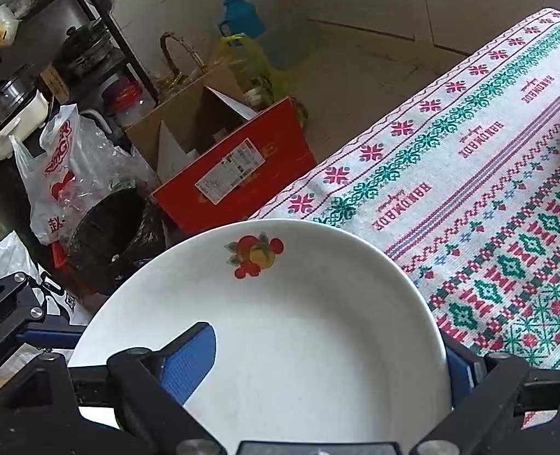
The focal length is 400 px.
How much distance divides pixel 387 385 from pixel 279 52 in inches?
62.37

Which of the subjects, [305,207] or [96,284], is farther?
[96,284]

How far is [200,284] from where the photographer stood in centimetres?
18.4

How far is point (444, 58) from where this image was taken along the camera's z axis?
1114mm

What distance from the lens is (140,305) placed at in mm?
182

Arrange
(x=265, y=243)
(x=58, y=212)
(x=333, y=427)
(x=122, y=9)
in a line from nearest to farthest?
(x=333, y=427)
(x=265, y=243)
(x=58, y=212)
(x=122, y=9)

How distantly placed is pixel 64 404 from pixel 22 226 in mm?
1331

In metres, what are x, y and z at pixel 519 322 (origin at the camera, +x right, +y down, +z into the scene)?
(0.104, 0.041, 0.153)

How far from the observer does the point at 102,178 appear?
3.377 feet

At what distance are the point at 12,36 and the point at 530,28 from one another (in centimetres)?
113.6

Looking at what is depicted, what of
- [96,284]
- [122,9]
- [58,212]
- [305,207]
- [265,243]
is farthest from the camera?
[122,9]

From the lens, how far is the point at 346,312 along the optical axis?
15.3 cm

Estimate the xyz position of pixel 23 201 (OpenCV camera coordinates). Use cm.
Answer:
(-85.2, -8.9, 115.5)

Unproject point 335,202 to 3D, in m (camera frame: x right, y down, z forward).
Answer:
(0.032, -0.014, 0.235)

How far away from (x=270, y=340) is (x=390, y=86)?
4.075ft

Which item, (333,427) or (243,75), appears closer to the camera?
(333,427)

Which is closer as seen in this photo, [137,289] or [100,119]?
[137,289]

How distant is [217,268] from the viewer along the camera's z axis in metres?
0.184

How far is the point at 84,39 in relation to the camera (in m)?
1.156

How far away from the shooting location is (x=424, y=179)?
220mm

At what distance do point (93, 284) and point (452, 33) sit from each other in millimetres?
1155

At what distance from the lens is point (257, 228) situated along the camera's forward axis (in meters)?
0.178

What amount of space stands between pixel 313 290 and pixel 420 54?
4.120 feet
